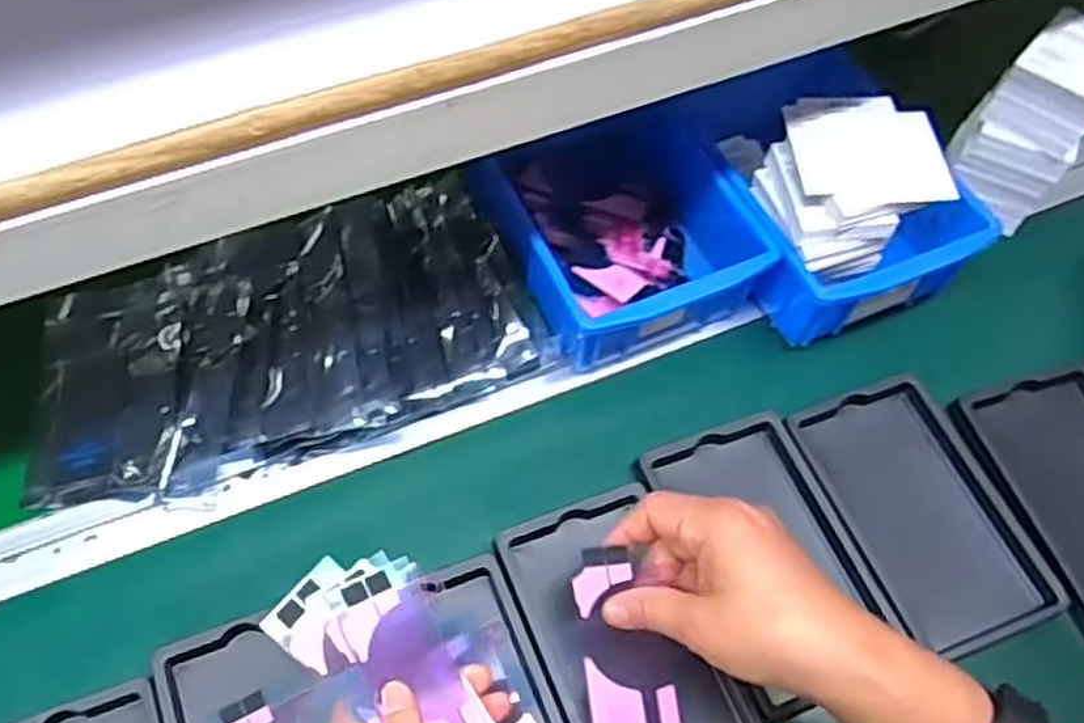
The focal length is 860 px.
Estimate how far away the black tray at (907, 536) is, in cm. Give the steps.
Edges: (854, 393), (999, 639)
Actual size ~ 16.7 cm
Size in pixels = sqrt((999 - 854)**2 + (639 - 393)**2) = 286 px
Depth = focal length * actual size / size in pixels = 860 * 16.7 / 286 = 50.2 cm
